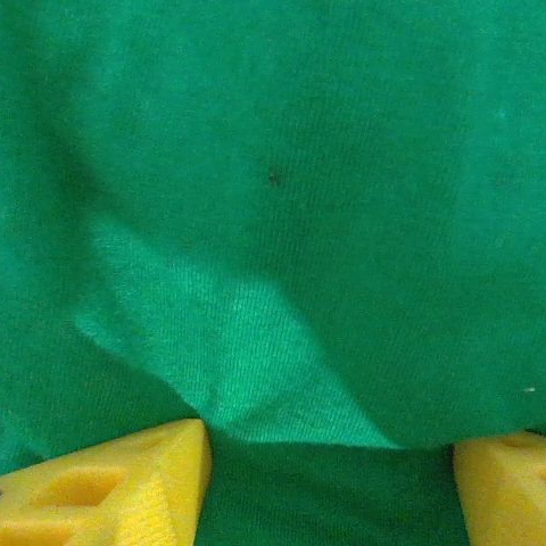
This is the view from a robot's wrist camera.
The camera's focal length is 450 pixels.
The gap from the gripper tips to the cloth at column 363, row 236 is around 4.6cm.
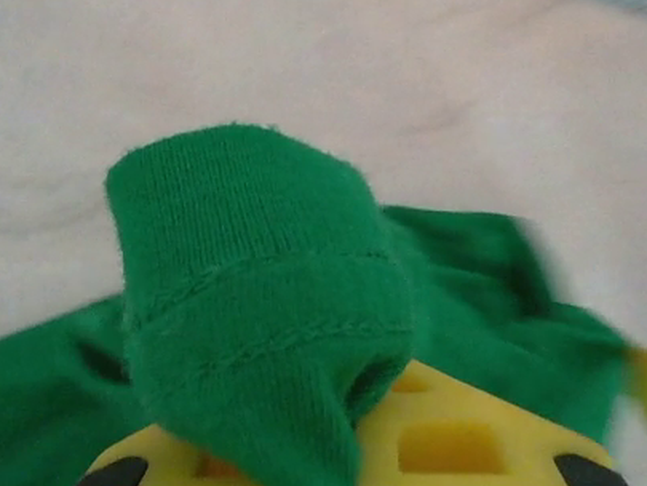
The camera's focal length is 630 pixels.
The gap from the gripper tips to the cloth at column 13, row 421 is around 26.2cm.
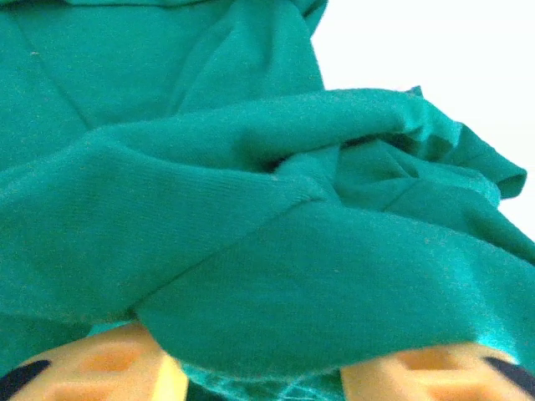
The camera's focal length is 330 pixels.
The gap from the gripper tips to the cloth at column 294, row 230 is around 3.6cm.
